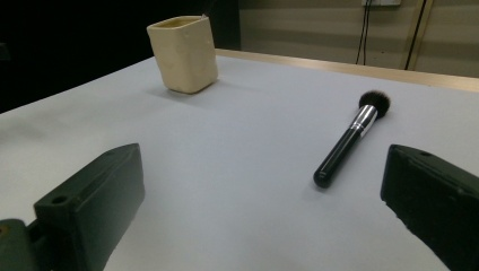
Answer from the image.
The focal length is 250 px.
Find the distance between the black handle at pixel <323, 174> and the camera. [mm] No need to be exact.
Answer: 214mm
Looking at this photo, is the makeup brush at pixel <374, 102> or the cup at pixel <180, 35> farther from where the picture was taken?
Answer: the cup
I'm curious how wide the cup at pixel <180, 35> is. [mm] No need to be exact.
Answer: 97mm
